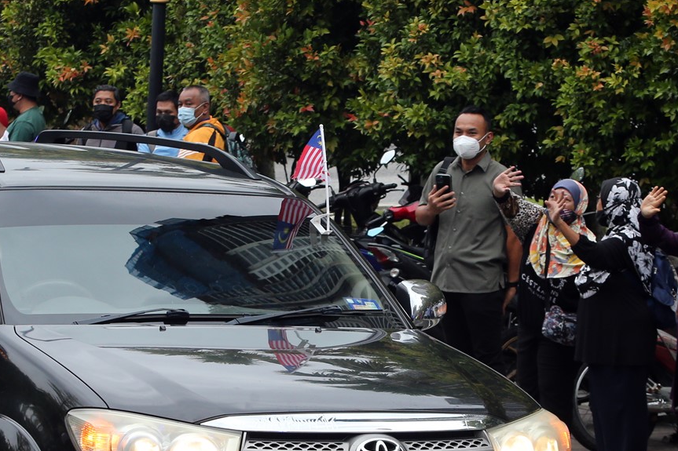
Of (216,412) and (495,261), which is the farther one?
(495,261)

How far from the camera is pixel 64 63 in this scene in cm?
4869

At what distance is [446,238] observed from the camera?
22283 millimetres

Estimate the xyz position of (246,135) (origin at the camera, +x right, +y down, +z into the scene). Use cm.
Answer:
(-94, -92, 3759)

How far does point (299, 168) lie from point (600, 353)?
10.2 metres

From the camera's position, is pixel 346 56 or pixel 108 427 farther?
pixel 346 56

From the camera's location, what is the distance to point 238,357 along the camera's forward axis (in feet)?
38.6

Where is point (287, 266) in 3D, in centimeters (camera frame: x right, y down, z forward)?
(-19, 15, 1361)

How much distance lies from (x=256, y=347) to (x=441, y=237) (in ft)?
34.0

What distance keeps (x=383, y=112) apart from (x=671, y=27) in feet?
20.7

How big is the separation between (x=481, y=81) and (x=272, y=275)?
1658 cm

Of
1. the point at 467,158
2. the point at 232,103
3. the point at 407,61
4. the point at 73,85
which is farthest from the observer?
the point at 73,85

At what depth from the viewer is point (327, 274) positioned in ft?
45.4

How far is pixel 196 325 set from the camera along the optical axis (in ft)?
40.8

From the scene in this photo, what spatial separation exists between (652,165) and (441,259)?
5.31 meters

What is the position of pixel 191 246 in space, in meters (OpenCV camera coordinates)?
(-0.53, 0.08, 13.31)

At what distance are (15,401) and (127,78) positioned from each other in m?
36.4

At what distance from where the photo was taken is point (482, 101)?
30.3m

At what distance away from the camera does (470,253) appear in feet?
72.6

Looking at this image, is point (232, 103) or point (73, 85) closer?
point (232, 103)

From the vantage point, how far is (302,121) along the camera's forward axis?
35143mm

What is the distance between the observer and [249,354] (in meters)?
11.9

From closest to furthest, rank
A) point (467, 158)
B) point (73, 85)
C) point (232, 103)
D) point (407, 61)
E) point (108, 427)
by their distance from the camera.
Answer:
1. point (108, 427)
2. point (467, 158)
3. point (407, 61)
4. point (232, 103)
5. point (73, 85)
